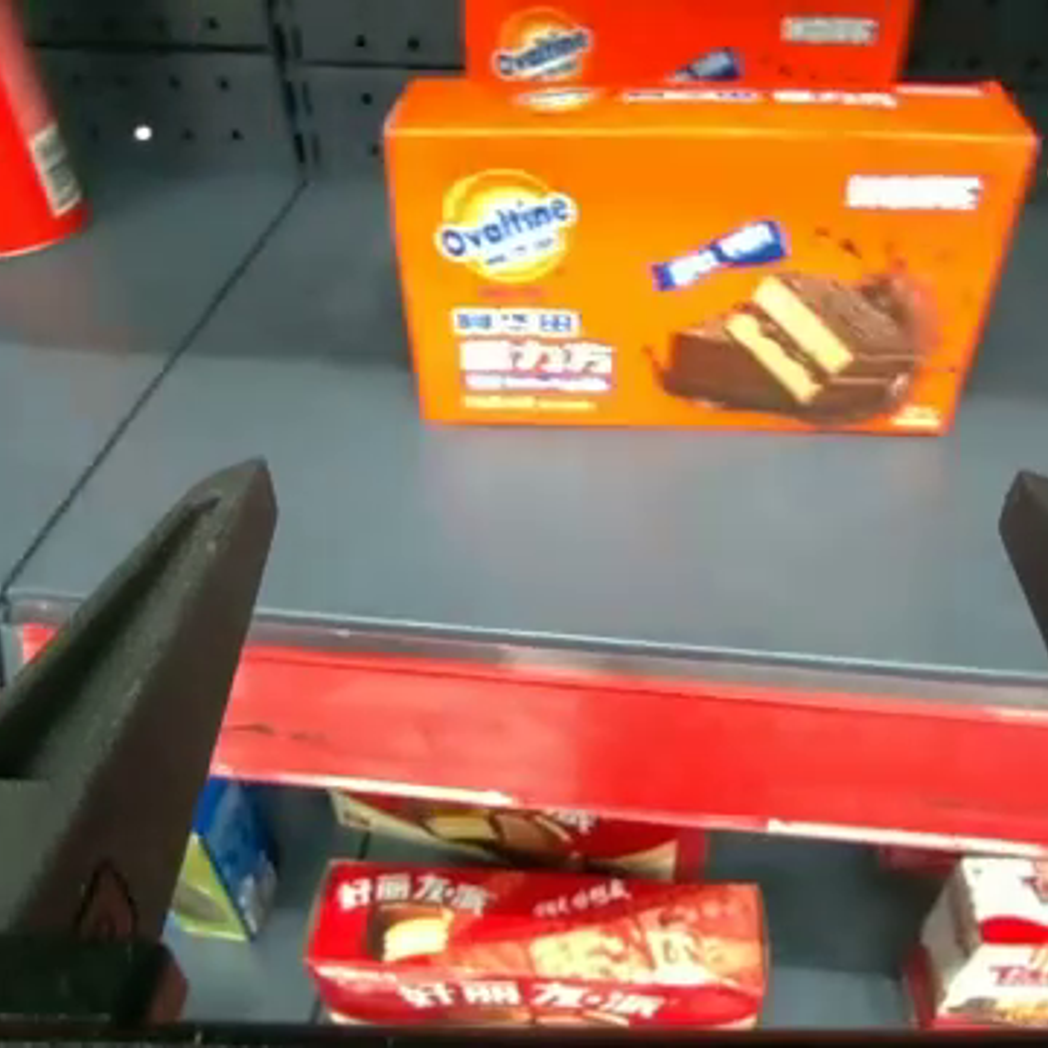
Quick check: is the orange box seen at <703, 257> narrow enough for fingers that open to 30 cm? yes
Give the horizontal direction the orange box seen at <703, 257> has to move in to be centred in the image. left
